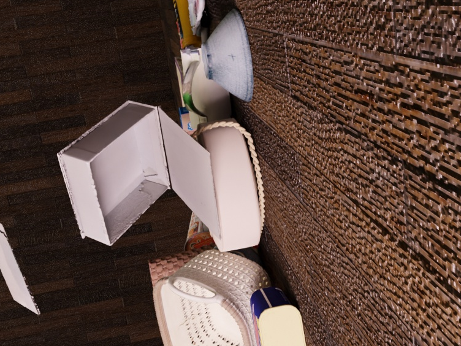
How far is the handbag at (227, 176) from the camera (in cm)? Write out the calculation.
Edges: (221, 120), (243, 248)
Physical size ≈ 21.3 cm
Size in pixels = sqrt((243 - 221)^2 + (248 - 120)^2) = 130 px
Focal length ≈ 560 px
Distance from the camera = focal length * physical size / size in pixels = 560 * 21.3 / 130 = 91.8 cm
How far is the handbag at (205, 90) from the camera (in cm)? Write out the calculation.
Edges: (189, 48), (213, 122)
Physical size ≈ 13.6 cm
Size in pixels = sqrt((213 - 189)^2 + (122 - 48)^2) = 78 px
Distance from the camera = focal length * physical size / size in pixels = 560 * 13.6 / 78 = 97.6 cm
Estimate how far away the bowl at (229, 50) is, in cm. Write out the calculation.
Edges: (231, 10), (247, 102)
Physical size ≈ 13.6 cm
Size in pixels = sqrt((247 - 231)^2 + (102 - 10)^2) = 93 px
Distance from the camera = focal length * physical size / size in pixels = 560 * 13.6 / 93 = 81.9 cm
